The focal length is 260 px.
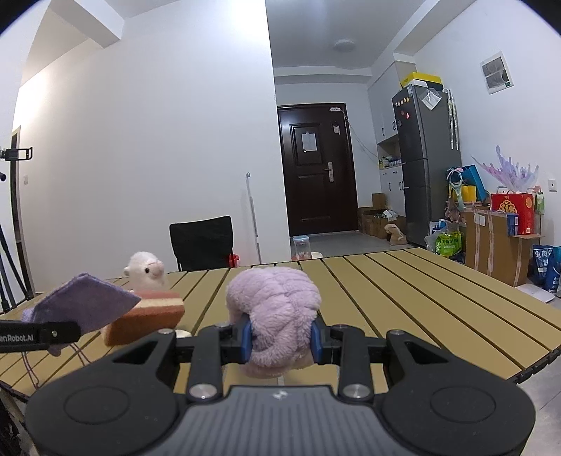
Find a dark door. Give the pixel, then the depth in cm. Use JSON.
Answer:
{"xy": [317, 168], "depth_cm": 396.6}

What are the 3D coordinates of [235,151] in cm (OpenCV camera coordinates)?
(-33.3, -73.0, 172.6)

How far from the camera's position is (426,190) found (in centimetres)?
230.8

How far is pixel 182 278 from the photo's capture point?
2.032 feet

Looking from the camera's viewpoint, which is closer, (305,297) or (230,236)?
(305,297)

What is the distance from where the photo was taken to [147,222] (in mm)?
1801

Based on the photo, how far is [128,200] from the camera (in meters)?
1.759

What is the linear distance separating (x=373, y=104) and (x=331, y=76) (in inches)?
32.38

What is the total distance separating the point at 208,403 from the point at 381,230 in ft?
11.740

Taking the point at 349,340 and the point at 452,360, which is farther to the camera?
the point at 349,340

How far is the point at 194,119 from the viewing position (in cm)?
166.5

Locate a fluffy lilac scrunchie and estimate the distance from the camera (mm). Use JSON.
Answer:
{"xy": [274, 309], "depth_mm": 119}

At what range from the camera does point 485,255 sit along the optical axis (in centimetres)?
146.1

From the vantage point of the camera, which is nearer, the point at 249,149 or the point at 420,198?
the point at 249,149

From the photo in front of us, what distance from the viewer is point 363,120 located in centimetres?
379.5

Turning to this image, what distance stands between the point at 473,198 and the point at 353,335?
2611 millimetres

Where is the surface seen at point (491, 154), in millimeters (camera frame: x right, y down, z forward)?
(1979, -941, 1738)

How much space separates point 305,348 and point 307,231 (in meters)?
4.071

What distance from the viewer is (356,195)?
4.052 m
